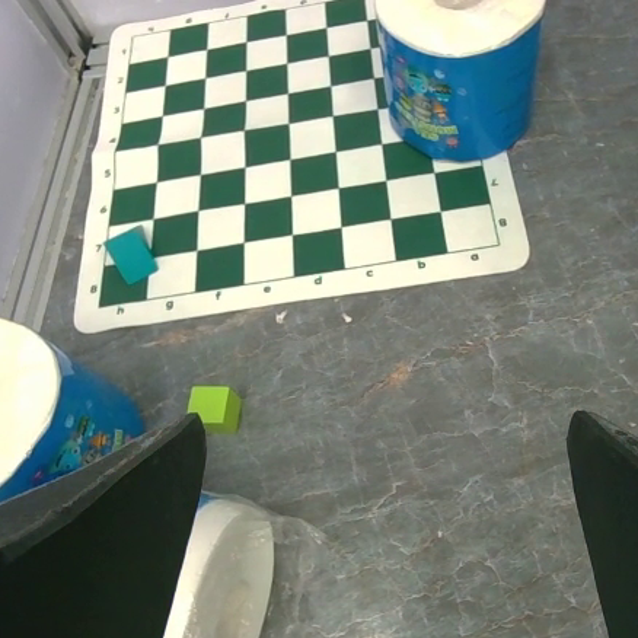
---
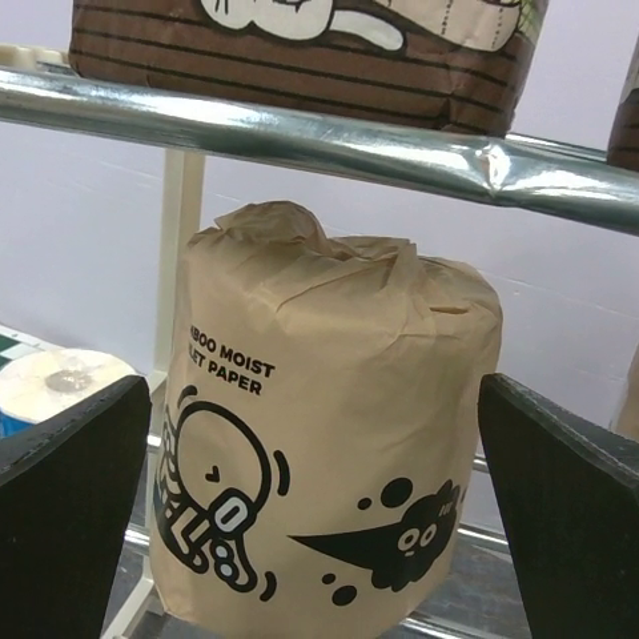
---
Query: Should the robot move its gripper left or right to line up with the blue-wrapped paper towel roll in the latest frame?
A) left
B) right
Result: A) left
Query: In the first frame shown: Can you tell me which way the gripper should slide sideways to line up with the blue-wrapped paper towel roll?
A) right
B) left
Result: A) right
